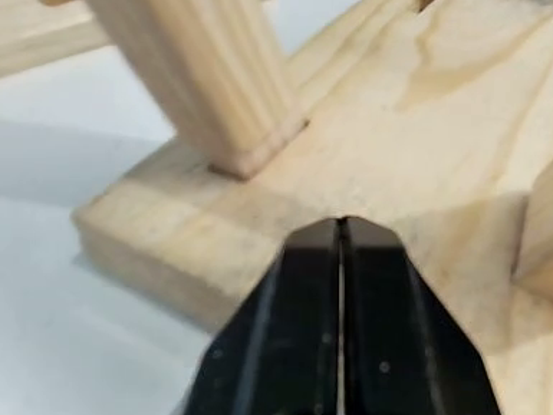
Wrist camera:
Prompt: Please give distance of the board seen at (467, 95) from the spot at pixel (375, 178). (in inches) Number only.
Response: 2.4

Prompt: What's the camera depth reading for the spot at pixel (494, 177), in inches? Number only.
Response: 4.9

Prompt: The spot at pixel (496, 171) and the board seen at (467, 95): which one is nearer to the camera?
Response: spot at pixel (496, 171)

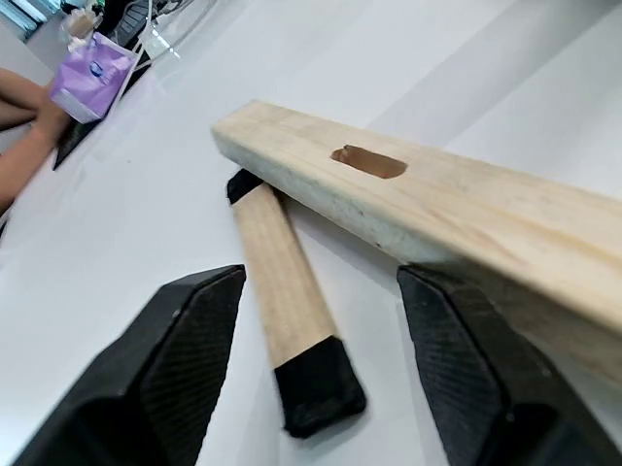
Prompt: Please give distance of the black-tipped crossbar seen at (277, 282) from the spot at pixel (386, 149). (in inches) Number only.
Response: 2.6

Prompt: What's the camera depth reading for the spot at pixel (407, 156), in inches? Number only.
Response: 3.8

Prompt: The spot at pixel (545, 267) and the black-tipped crossbar seen at (277, 282): which one is nearer to the camera?
Response: spot at pixel (545, 267)

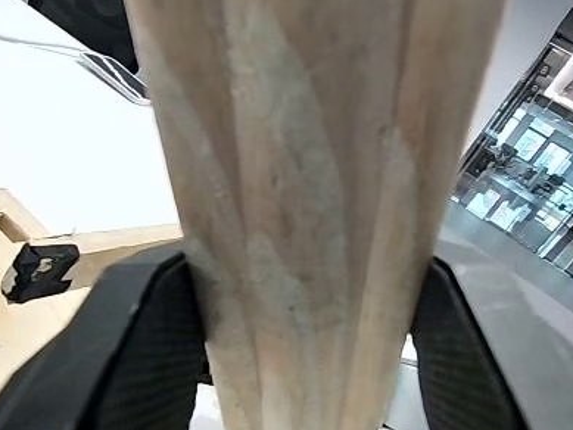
Prompt: Please give distance of the leg seen at (315, 170) from the spot at pixel (383, 125). (in inches) Number only.
Response: 0.4

Prompt: What's the camera depth reading for the spot at pixel (100, 295), in inches? Number only.
Response: 2.7

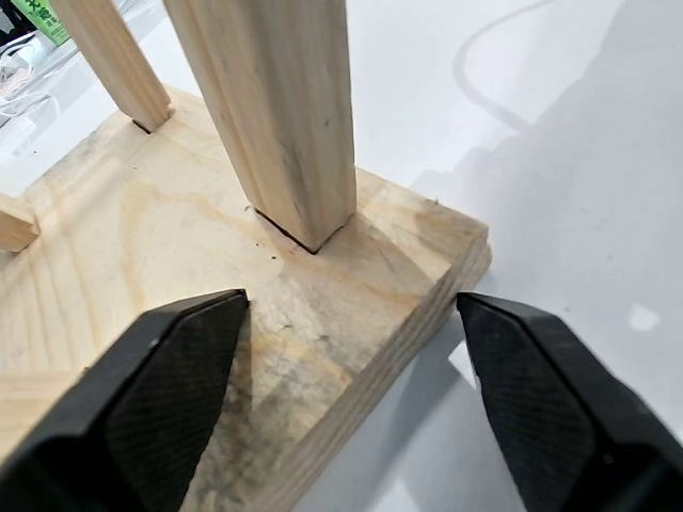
Prompt: Please give distance of the seat board seen at (320, 320) from the spot at pixel (187, 148). (in inches) Number only.
Response: 4.7

Prompt: What's the camera depth reading for the seat board seen at (320, 320), in inches? Number only.
Response: 3.6

